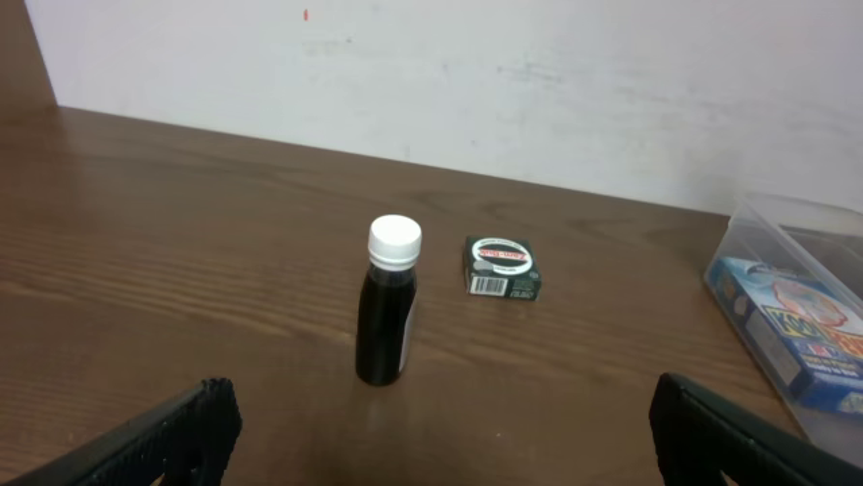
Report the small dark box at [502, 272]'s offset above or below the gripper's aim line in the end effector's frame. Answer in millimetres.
Down 117 millimeters
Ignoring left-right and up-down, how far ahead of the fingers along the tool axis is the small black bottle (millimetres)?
147 millimeters
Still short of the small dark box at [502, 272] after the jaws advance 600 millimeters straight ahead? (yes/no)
No
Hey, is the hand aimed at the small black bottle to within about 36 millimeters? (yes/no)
No
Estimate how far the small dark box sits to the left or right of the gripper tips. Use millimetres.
Right 59 millimeters
